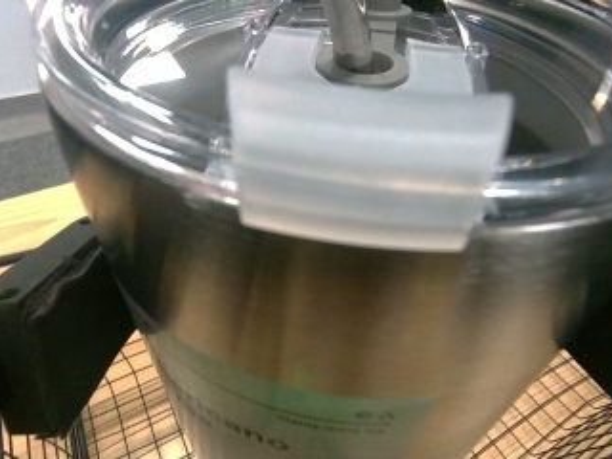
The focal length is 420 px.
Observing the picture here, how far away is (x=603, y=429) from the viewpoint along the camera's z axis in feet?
0.751

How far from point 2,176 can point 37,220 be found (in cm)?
122.7

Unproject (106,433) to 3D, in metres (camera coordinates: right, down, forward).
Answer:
(-0.103, 0.105, 0.214)

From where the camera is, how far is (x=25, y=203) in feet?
1.073

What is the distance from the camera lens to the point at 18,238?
302mm

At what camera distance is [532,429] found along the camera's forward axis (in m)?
0.228

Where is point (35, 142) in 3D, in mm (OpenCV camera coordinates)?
(-922, -296, 1413)

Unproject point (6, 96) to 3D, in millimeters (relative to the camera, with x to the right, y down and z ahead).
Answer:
(-1029, -457, 1426)

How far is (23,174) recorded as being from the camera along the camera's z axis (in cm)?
129.9

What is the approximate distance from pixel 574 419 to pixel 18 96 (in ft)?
5.799

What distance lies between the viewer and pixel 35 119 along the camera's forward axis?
1.499 metres

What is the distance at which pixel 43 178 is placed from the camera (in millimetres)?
1290

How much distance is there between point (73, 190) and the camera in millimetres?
340

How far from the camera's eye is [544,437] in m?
0.225
